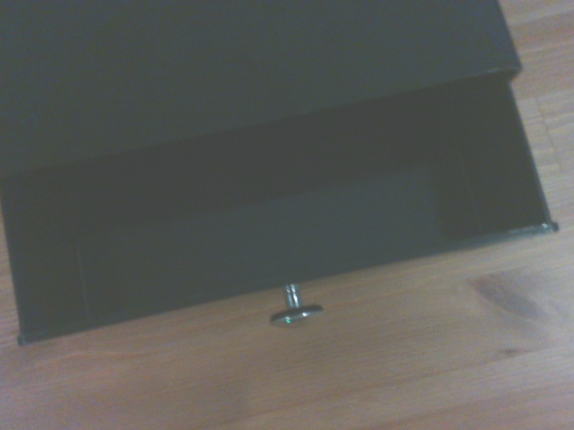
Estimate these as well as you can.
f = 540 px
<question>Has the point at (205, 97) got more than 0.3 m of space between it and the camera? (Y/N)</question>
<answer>N</answer>
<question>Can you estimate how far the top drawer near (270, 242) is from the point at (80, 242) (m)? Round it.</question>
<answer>about 0.10 m</answer>
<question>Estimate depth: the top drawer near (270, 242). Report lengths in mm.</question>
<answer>about 289 mm</answer>
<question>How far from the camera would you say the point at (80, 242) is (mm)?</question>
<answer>about 287 mm</answer>
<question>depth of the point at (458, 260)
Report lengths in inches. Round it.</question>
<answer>about 12 in</answer>
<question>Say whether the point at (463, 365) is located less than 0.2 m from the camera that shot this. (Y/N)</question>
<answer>N</answer>
